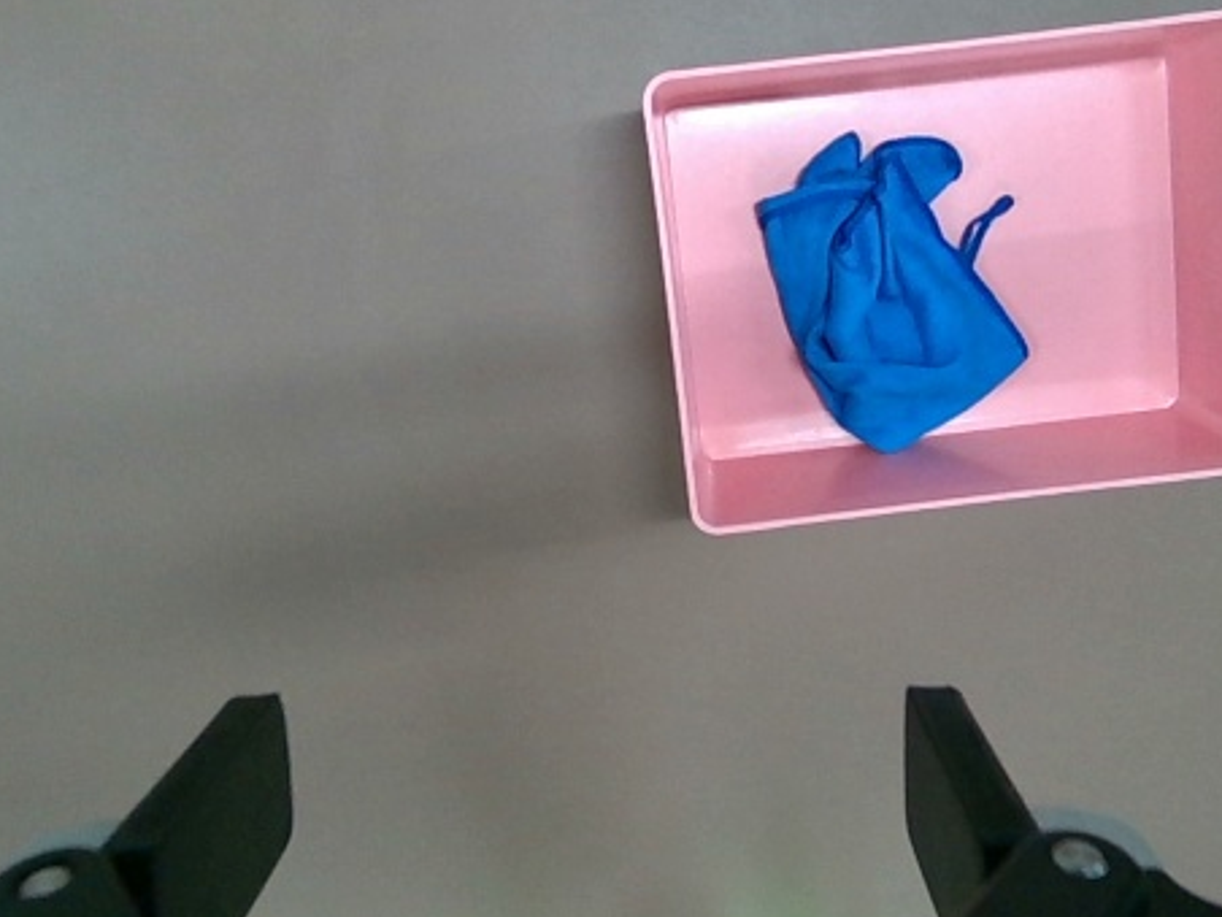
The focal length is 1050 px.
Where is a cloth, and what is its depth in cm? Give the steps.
Location: (882, 312)
Edges: (824, 149), (980, 402)
Apparent size = √((980 - 824)² + (402 - 149)²) = 297 px
True size ≈ 17.8 cm
Depth = focal length · true size / apparent size = 1050 · 17.8 / 297 = 62.9 cm
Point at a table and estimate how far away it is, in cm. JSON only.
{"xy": [596, 718], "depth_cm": 68.1}
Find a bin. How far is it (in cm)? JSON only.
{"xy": [1212, 217], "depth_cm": 59.4}
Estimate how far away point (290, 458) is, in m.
0.65
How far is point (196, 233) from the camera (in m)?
0.63
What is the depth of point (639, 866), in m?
0.70
